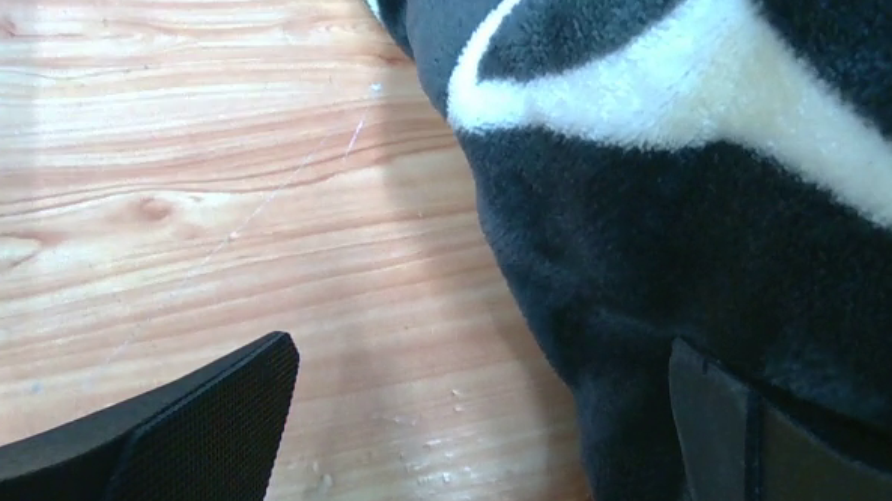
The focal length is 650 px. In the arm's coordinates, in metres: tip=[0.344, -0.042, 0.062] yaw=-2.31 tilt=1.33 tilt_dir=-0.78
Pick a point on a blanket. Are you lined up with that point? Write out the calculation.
Blanket: pixel (838, 139)
Going straight down, the gripper lands at: (457, 405)
Offset right in the image ≈ 0.028 m
Offset up in the image ≈ -0.001 m
Image right, in the arm's axes = (cos(yaw), sin(yaw)) = (cos(-2.31), sin(-2.31)) = (-0.674, -0.739)
Image up, in the arm's axes = (-sin(yaw), cos(yaw)) = (0.739, -0.674)
Move = offset right × image right + offset up × image up = 0.028 × (-0.674, -0.739) + (-0.001) × (0.739, -0.674) = (-0.020, -0.020) m
Target = tip + move = (0.344, -0.042) + (-0.020, -0.020) = (0.324, -0.062) m
Length of the move = √((-0.020)² + (-0.020)²) = 0.028 m
Lined up (within 0.02 m)? 0.028 ≥ 0.02, so no
